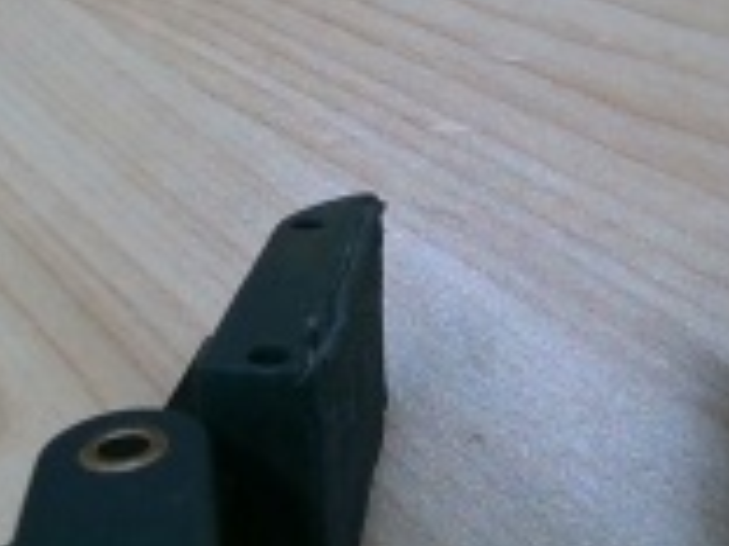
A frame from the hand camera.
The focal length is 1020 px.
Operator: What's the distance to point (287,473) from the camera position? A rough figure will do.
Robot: Estimated at 7 centimetres.
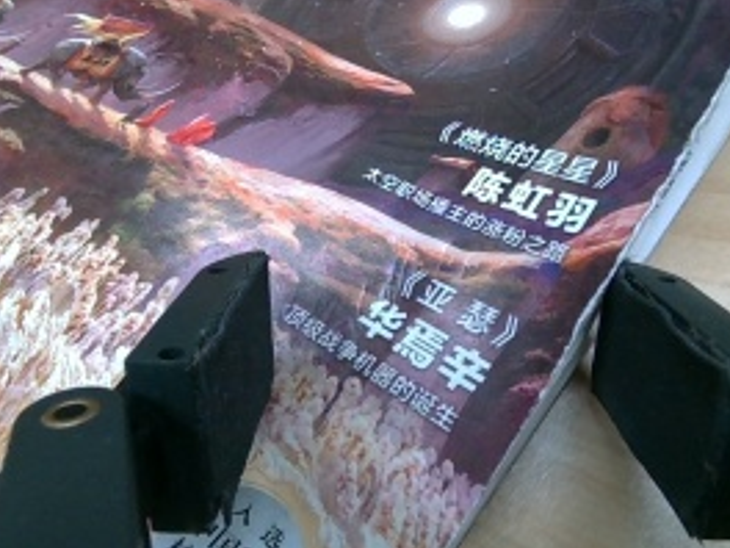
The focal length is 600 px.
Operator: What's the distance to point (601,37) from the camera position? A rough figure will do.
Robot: Estimated at 12 centimetres.
